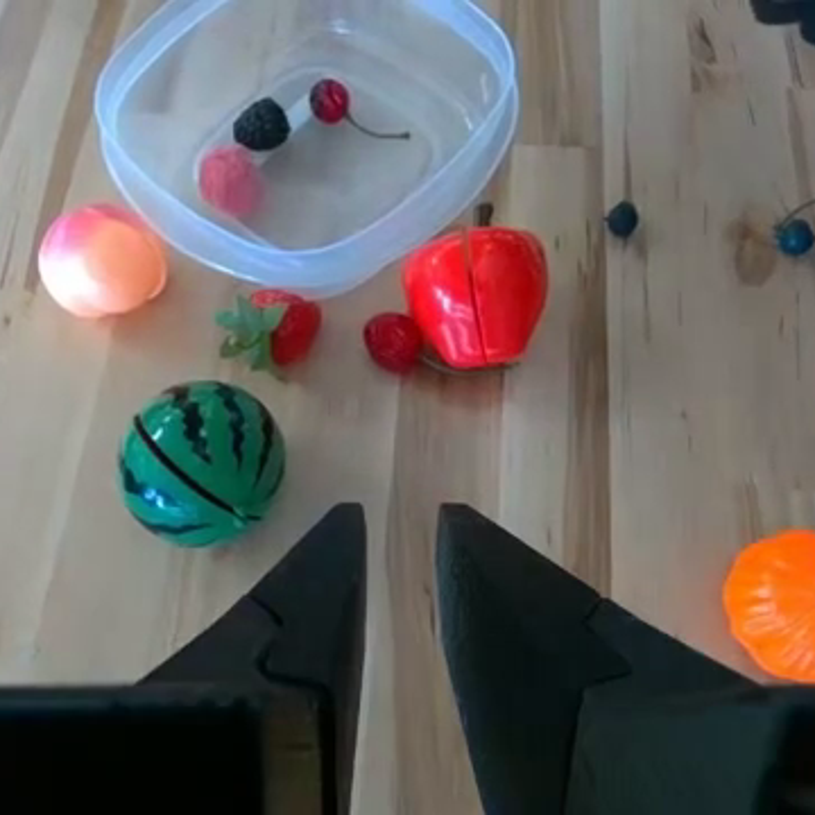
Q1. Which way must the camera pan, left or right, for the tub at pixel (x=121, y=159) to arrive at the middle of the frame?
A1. left

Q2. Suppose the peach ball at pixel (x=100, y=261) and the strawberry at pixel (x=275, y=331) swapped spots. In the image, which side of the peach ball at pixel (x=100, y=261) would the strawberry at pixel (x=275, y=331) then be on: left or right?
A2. left

